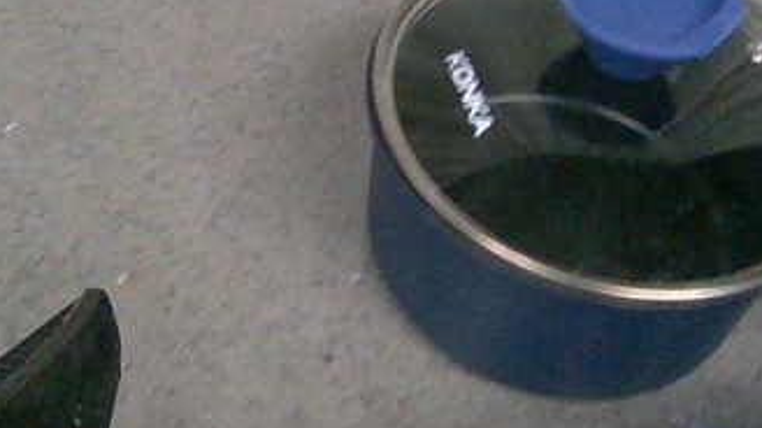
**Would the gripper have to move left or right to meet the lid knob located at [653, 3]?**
right

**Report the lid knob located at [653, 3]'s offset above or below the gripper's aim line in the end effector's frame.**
Down: 4.3 cm

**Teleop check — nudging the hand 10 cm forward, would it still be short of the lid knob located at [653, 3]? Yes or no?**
Yes

